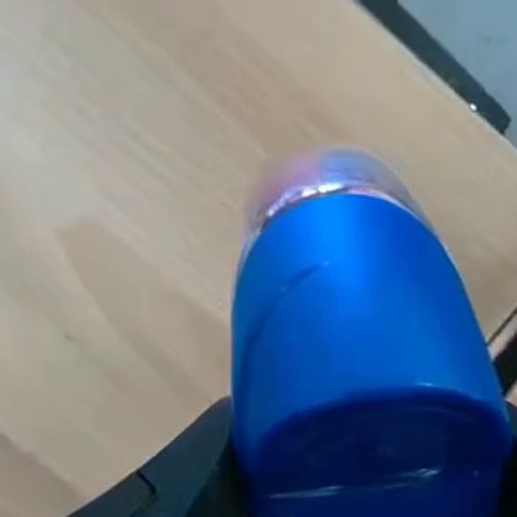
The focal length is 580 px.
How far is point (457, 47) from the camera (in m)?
1.197
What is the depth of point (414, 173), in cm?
20.5
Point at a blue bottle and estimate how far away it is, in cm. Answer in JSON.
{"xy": [375, 435], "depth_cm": 7.8}
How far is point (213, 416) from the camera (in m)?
0.095
